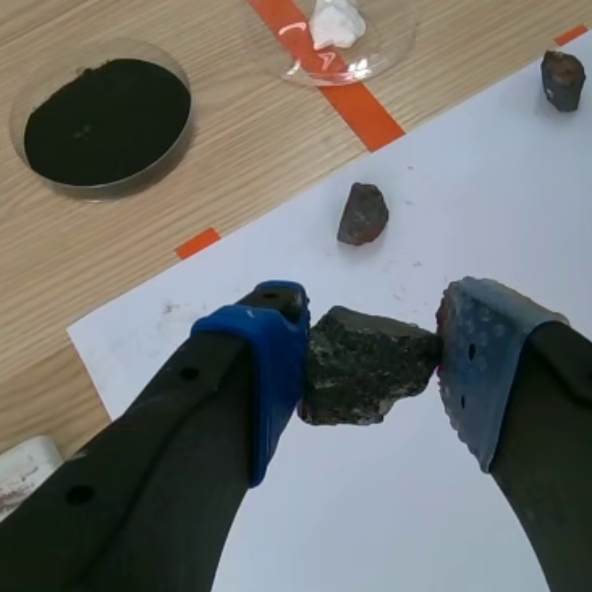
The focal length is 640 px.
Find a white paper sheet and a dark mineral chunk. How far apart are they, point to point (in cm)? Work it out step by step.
White paper sheet: at (379, 566), depth ~ 22.9 cm
Dark mineral chunk: at (367, 359), depth ~ 13.1 cm
Gap across the image ~ 8.4 cm
Depth gap = 22.9 - 13.1 = 9.8 cm
Total distance = sqrt(gap across the image**2 + depth gap**2) = sqrt(8.4**2 + 9.8**2) = 12.9 cm
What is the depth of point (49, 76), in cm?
32.5
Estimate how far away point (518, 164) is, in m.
0.29
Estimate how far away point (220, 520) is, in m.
0.11
